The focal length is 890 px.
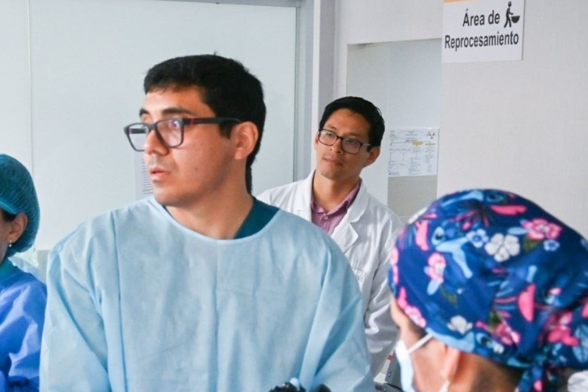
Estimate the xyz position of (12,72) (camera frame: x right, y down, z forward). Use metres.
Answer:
(-0.80, -0.35, 2.49)

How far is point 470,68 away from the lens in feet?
19.9

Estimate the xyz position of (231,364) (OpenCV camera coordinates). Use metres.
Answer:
(-0.10, 0.28, 1.44)

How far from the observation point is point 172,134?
1.50m

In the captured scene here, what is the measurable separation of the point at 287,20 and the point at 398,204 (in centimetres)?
429

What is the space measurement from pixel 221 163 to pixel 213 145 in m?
0.03

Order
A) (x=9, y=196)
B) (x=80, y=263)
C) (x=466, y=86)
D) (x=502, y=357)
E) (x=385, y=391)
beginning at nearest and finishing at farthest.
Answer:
(x=502, y=357)
(x=80, y=263)
(x=9, y=196)
(x=385, y=391)
(x=466, y=86)

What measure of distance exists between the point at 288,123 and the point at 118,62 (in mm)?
629

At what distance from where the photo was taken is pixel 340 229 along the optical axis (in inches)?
109

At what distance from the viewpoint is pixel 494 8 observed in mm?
5908

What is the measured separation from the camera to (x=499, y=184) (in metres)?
5.92

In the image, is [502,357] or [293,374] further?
[293,374]

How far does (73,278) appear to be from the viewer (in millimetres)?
1429

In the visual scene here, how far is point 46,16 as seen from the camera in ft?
8.27

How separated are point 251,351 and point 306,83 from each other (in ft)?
5.42

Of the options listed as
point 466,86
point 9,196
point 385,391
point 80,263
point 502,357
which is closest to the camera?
point 502,357

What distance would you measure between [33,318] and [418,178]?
18.3 feet

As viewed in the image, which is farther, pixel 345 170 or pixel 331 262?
pixel 345 170

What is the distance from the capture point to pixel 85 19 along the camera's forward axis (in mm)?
2590

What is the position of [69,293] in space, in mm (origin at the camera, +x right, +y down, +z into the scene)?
(-366, 158, 1419)

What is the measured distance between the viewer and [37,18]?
2509 mm

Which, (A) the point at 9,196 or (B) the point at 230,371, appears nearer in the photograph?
(B) the point at 230,371

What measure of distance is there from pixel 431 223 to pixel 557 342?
157 mm
